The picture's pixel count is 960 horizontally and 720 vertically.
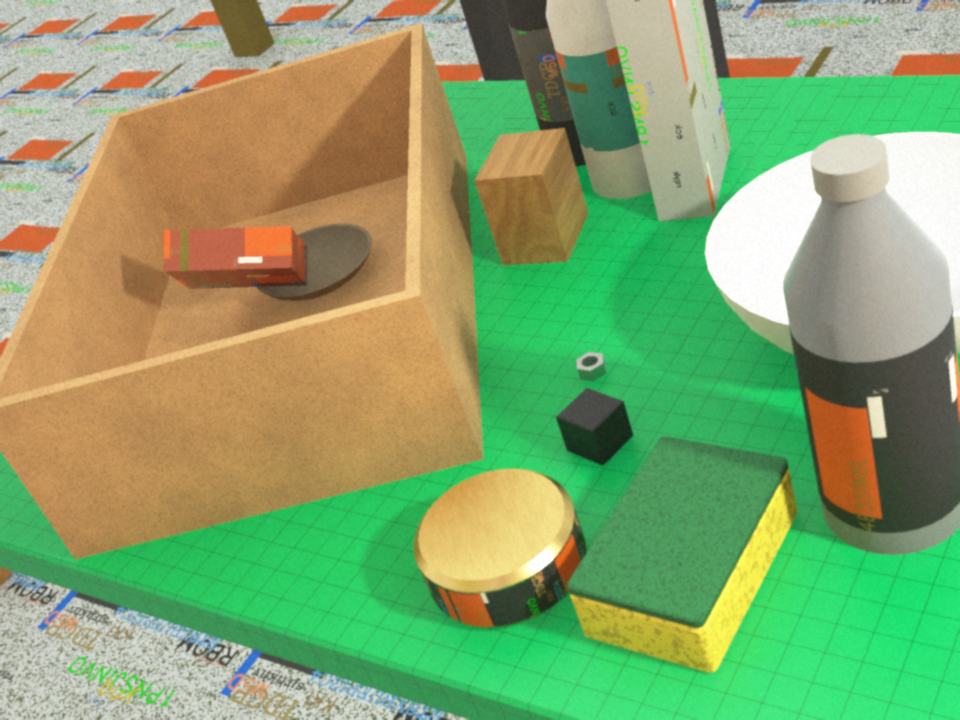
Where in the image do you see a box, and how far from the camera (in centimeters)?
(235, 257), 86.2 centimeters

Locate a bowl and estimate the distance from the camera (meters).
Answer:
(327,261), 0.957 meters

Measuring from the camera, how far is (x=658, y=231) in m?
0.87

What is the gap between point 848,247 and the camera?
0.51 metres

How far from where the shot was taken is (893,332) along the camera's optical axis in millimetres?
517

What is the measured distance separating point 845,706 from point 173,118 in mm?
700

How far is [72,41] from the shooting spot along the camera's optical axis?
13.739 feet

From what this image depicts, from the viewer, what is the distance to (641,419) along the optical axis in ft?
2.37

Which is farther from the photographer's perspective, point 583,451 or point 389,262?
point 389,262

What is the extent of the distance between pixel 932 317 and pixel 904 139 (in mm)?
273

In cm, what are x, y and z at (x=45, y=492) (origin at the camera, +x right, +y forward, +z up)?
(-25.4, 73.9, -7.8)

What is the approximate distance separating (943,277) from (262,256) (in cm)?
48.2

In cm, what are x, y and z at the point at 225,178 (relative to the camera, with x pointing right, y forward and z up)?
(-20.9, 103.7, 14.9)

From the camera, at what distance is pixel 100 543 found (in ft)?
2.51

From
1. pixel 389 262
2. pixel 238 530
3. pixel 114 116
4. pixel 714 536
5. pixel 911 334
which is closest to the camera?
pixel 911 334

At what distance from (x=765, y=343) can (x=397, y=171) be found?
0.40 meters

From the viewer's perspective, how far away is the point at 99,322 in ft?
2.86

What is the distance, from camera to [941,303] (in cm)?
52.2

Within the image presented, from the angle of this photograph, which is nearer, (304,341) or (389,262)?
(304,341)
